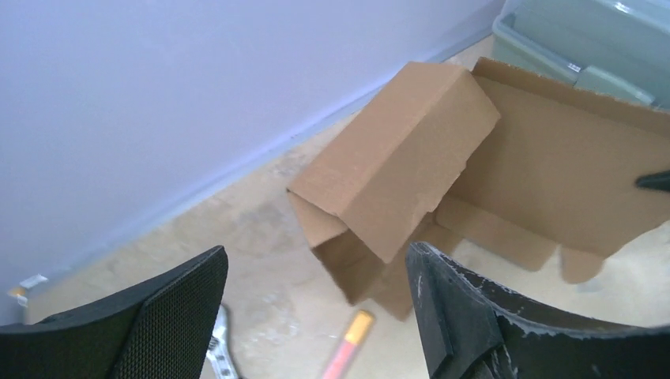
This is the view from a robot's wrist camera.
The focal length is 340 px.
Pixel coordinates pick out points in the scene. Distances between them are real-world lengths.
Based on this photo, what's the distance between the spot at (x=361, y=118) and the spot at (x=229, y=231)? roughly 14.3 in
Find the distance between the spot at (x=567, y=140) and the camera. roughly 12.6 in
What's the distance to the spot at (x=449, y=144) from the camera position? roughly 11.4 in
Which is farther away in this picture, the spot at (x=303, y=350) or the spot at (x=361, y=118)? the spot at (x=303, y=350)
